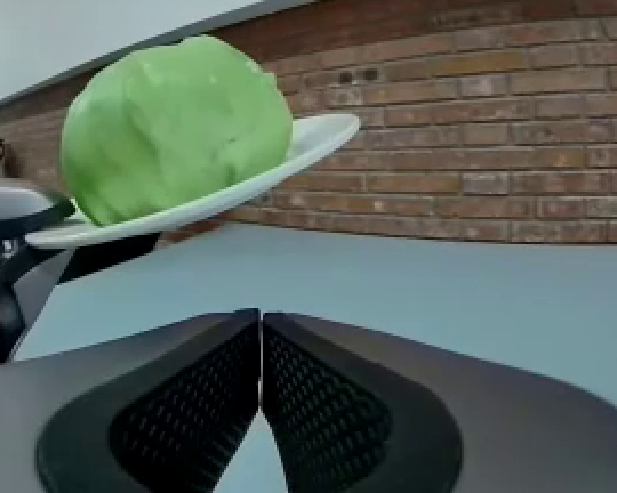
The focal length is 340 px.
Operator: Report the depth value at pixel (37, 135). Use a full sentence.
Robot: Relative to the camera, pixel (37, 135) sits at a depth of 66.0 in.
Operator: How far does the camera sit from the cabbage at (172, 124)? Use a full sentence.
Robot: From the look of it, the cabbage at (172, 124) is 3.3 in from the camera.
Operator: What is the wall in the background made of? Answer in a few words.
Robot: Reddish-brown bricks
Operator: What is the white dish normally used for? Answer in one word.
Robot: Serving
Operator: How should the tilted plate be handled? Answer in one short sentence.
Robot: Level it slowly so that what's on it doesn't roll off.
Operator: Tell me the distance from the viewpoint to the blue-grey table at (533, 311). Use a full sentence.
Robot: The blue-grey table at (533, 311) lies at roughly 20.8 in from the camera.
